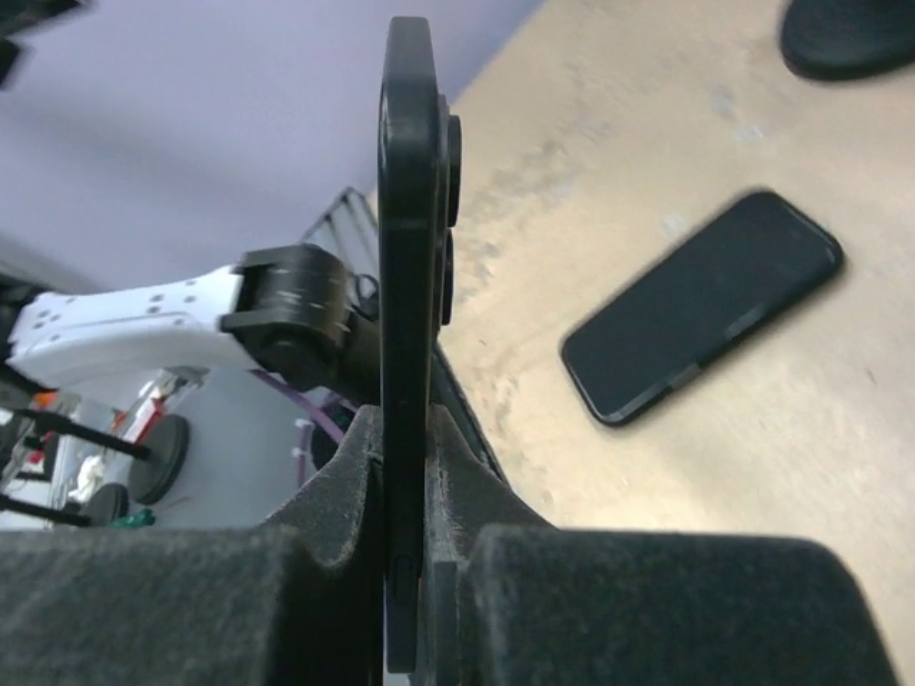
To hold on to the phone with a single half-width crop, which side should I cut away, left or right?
left
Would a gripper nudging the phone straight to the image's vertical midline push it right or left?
left
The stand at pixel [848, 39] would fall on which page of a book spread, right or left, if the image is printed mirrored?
left
